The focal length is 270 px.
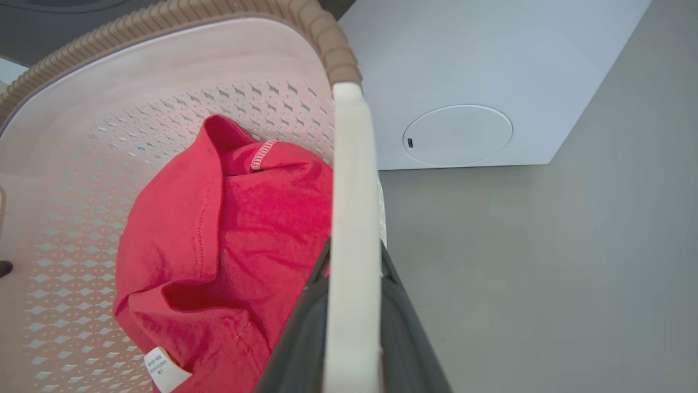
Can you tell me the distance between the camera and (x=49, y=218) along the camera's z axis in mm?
192
